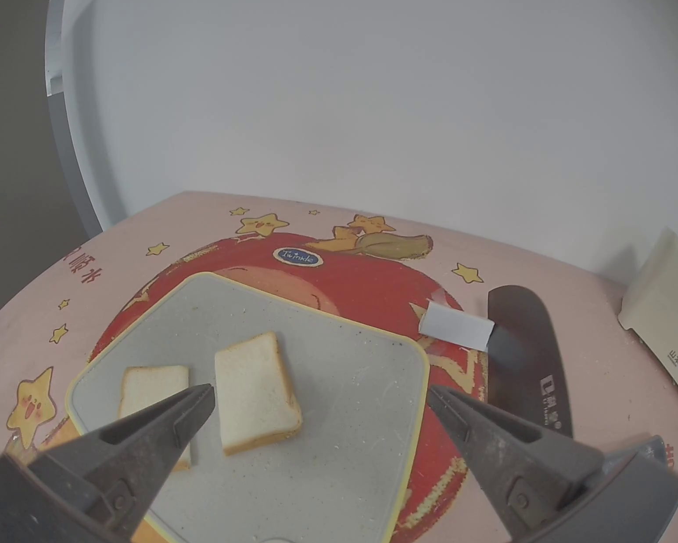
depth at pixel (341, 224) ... 35.7 centimeters
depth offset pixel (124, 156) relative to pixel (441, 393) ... 41.2 centimeters
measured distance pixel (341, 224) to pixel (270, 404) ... 28.4 centimeters
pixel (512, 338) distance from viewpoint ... 13.9 centimeters
